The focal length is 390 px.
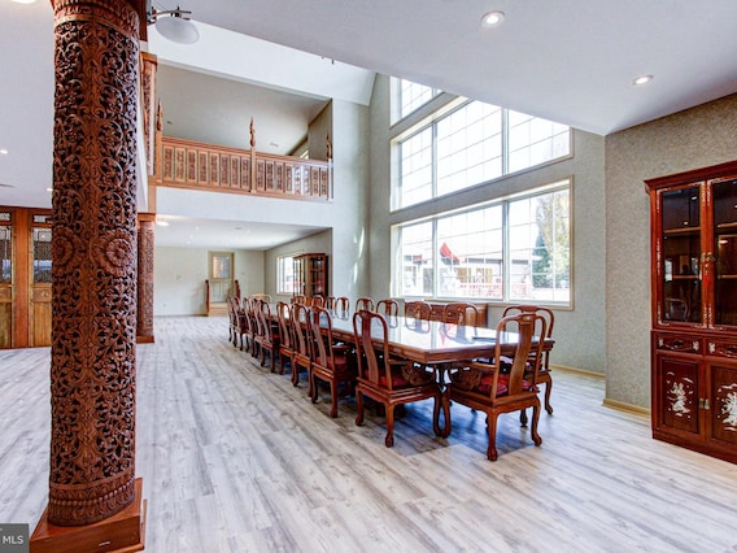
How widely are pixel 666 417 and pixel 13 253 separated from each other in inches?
363

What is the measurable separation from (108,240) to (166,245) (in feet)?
42.3

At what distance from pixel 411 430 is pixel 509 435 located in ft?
2.43

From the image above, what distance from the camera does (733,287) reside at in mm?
2746

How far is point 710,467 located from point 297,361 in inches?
135

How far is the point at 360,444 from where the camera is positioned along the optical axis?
9.22 feet

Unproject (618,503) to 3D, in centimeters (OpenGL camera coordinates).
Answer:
(132, -120, -210)

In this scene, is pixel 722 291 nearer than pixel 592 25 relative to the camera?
No

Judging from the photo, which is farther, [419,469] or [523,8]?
[419,469]

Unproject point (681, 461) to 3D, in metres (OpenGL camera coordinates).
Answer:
(2.05, -1.21, -2.61)

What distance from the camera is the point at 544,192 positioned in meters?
5.63

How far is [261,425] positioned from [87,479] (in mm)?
1771

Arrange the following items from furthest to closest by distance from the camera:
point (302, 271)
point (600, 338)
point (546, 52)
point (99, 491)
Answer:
point (302, 271), point (600, 338), point (546, 52), point (99, 491)

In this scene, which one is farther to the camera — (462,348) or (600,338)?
(600,338)

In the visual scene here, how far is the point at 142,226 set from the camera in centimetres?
697

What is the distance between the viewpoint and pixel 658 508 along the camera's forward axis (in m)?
2.06

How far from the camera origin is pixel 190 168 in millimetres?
7320

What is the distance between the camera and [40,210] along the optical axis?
6.69 metres

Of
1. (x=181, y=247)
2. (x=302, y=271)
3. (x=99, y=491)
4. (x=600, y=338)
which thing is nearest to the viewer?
(x=99, y=491)

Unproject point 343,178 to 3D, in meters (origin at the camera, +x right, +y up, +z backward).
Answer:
(-0.61, 2.31, -9.07)

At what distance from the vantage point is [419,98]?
8118 mm

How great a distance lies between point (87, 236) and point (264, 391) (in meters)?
3.04

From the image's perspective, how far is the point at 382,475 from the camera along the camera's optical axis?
2341 mm
